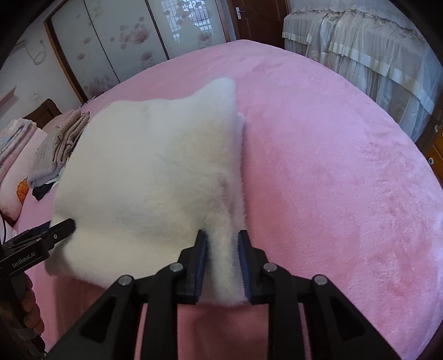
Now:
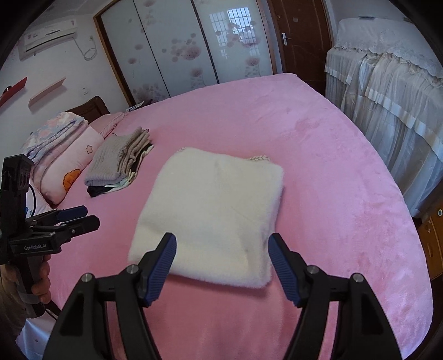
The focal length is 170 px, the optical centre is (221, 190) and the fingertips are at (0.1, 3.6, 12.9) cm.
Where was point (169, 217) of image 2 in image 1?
[83, 194]
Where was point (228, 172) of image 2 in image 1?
[160, 114]
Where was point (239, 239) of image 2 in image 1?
[179, 209]
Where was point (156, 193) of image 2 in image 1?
[70, 164]
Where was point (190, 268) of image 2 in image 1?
[100, 270]
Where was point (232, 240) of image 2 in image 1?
[166, 213]
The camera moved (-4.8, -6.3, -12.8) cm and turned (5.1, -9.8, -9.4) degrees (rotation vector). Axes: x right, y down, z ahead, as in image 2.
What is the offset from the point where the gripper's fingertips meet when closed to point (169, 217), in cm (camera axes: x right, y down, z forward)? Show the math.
Match in image 1: (83, 194)
Lens distortion: too large to triangulate
Estimated depth: about 30.7 cm
Right of the camera: about -9.8 cm
Down from the camera: about 4.9 cm
From the fingertips = (right, down, depth) - fingertips = (-9.8, 4.9, 30.7) - (0.1, 3.6, 12.9) = (-9.9, 1.3, 17.8) cm
Would the fingertips close on that exact spot? no
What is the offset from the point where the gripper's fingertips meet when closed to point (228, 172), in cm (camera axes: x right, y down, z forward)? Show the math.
Match in image 1: (160, 114)
Lens distortion: too large to triangulate
Estimated depth: about 36.6 cm
Right of the camera = (x - centre x) * depth / focal length = (228 - 221) * 36.6 / 170 = 1.5 cm
Down from the camera = (y - centre y) * depth / focal length = (172 - 190) * 36.6 / 170 = -3.9 cm
From the fingertips = (right, down, depth) - fingertips = (1.5, -3.9, 36.6) - (0.1, 3.6, 12.9) = (1.4, -7.5, 23.7) cm
Would the fingertips close on that exact spot? no
